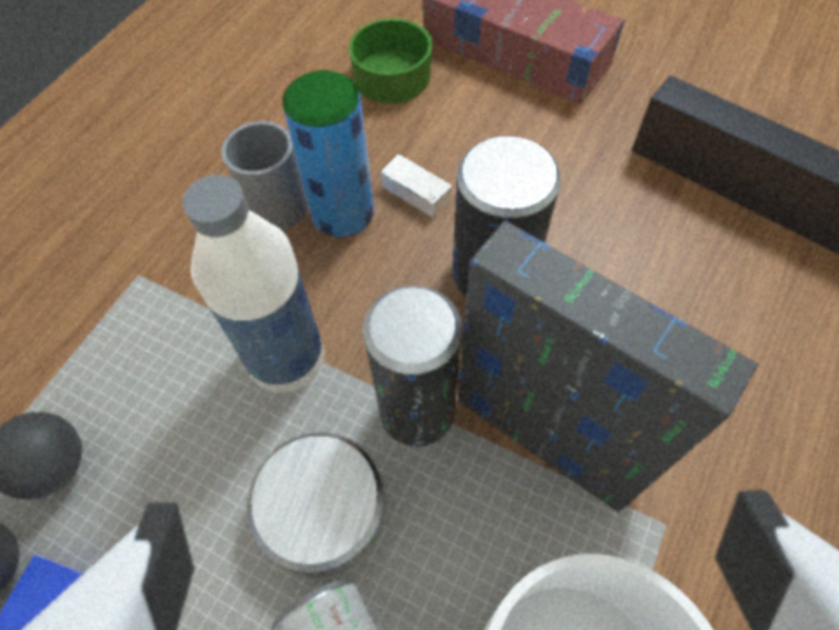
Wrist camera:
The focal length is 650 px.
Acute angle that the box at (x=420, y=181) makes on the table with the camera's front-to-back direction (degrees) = 50
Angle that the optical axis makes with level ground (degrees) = 61
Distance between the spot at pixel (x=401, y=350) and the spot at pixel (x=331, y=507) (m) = 0.124
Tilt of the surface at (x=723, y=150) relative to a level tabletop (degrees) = 90
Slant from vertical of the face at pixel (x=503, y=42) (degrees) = 0
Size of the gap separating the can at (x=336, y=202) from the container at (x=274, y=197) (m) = 0.006
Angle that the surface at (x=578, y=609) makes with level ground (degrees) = 0
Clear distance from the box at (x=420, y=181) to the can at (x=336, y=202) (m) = 0.017
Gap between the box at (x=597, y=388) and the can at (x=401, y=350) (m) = 0.003
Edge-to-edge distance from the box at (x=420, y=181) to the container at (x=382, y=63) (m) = 0.081
